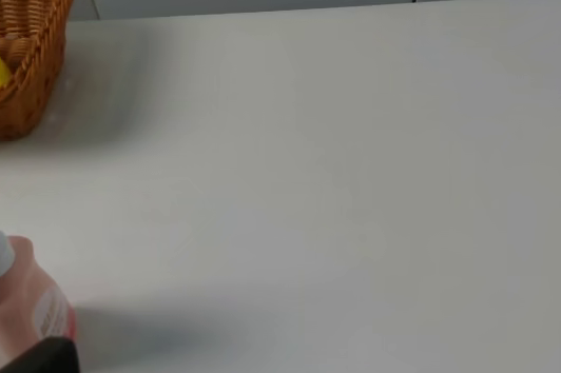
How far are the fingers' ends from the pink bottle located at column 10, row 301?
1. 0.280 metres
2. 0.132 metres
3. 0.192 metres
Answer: 1.
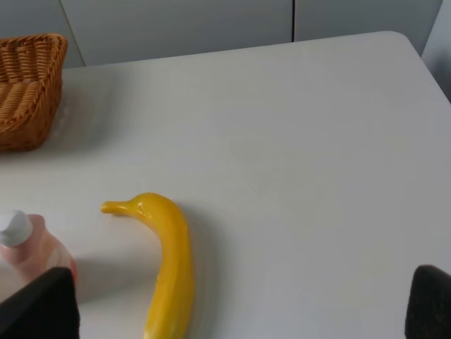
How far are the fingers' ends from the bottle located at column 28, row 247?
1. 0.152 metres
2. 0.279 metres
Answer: 2.
